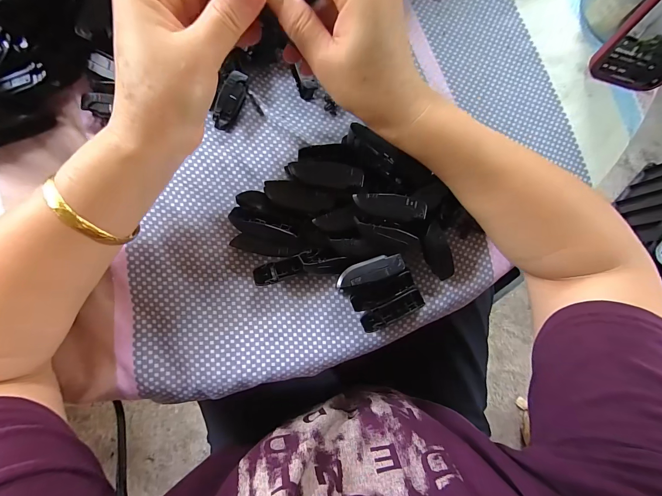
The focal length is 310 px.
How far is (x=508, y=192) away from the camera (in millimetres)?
217

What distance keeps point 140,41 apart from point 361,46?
116 mm

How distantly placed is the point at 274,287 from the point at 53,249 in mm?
142

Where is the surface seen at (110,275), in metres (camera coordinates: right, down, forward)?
(-0.174, 0.022, 0.244)

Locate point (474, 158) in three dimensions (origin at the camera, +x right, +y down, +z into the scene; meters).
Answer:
(0.098, -0.061, 0.211)

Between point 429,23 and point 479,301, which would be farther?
point 479,301

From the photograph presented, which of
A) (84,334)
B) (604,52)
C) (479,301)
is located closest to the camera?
(84,334)

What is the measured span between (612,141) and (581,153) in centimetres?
3.4

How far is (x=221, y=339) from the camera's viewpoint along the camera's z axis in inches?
9.81

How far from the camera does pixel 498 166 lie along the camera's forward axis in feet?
0.69

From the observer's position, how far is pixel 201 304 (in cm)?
25.0

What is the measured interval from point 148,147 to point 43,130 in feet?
0.54

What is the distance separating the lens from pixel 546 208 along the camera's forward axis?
218mm

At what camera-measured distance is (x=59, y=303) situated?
0.646ft

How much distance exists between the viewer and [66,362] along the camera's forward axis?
0.24m

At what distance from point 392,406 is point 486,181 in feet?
0.74

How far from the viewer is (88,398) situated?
0.24m

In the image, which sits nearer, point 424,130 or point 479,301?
point 424,130

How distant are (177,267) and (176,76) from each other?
0.15 meters

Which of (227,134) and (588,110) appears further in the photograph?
(588,110)

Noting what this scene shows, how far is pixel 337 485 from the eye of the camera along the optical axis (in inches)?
8.92

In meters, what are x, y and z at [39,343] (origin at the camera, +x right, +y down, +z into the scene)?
(-0.185, 0.061, 0.195)

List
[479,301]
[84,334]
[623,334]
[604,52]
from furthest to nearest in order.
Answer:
[479,301] → [604,52] → [84,334] → [623,334]
